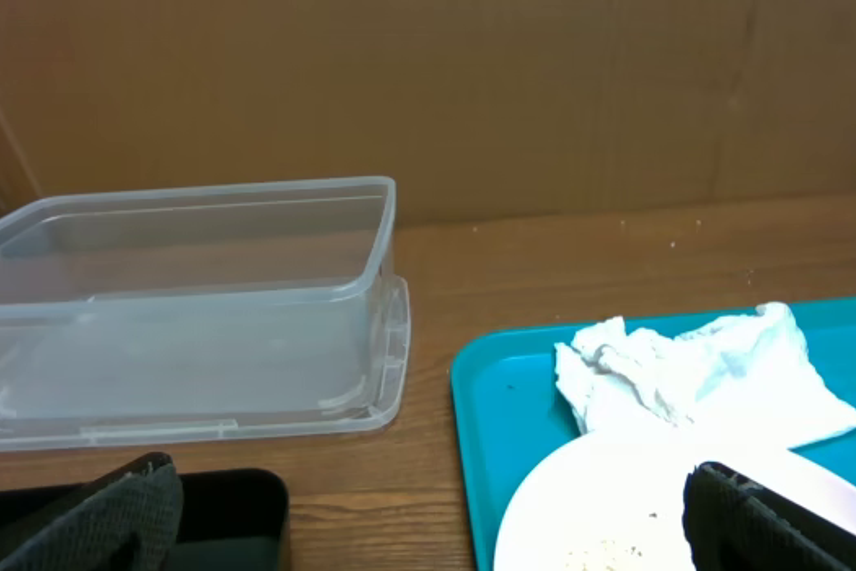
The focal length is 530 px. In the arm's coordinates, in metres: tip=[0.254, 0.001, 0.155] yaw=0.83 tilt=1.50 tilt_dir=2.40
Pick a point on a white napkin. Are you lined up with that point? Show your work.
White napkin: pixel (721, 382)
Spot straight below the gripper: below the image
Error right in the image ≈ 0.165 m
Error up in the image ≈ 0.184 m
Image right, in the arm's axes = (cos(yaw), sin(yaw)) = (cos(0.83), sin(0.83)) = (0.675, 0.738)
Image up, in the arm's axes = (-sin(yaw), cos(yaw)) = (-0.738, 0.675)
Move = error right * image right + error up * image up = 0.165 * (0.675, 0.738) + 0.184 * (-0.738, 0.675) = (-0.024, 0.246) m
Target = tip + move = (0.254, 0.001) + (-0.024, 0.246) = (0.230, 0.247) m
Distance to move = sqrt((-0.024)^2 + 0.246^2) = 0.247 m
Lined up (within 0.02 m)? 0.247 >= 0.02, so no
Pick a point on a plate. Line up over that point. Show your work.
Plate: pixel (599, 500)
Spot straight below the gripper: below the image
Error right in the image ≈ 0.072 m
Error up in the image ≈ 0.111 m
Image right, in the arm's axes = (cos(yaw), sin(yaw)) = (cos(0.83), sin(0.83)) = (0.675, 0.738)
Image up, in the arm's axes = (-sin(yaw), cos(yaw)) = (-0.738, 0.675)
Move = error right * image right + error up * image up = 0.072 * (0.675, 0.738) + 0.111 * (-0.738, 0.675) = (-0.033, 0.128) m
Target = tip + move = (0.254, 0.001) + (-0.033, 0.128) = (0.221, 0.129) m
Distance to move = sqrt((-0.033)^2 + 0.128^2) = 0.132 m
Lined up already (within 0.02 m)? 0.132 >= 0.02, so no
